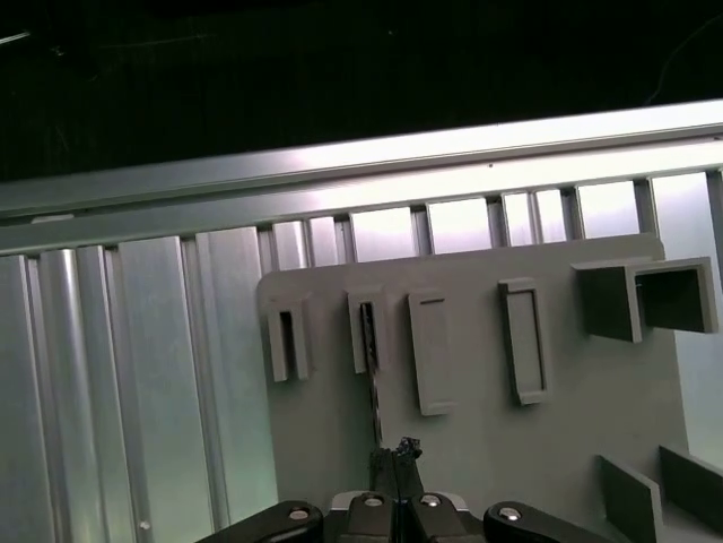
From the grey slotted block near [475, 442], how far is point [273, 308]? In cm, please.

~12.0 centimeters.

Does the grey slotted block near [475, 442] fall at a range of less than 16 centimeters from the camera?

Nope.

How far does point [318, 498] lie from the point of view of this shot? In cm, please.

~22.1 centimeters.

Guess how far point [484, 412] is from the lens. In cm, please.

~22.3 centimeters.

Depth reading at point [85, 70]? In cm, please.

~94.8 centimeters.

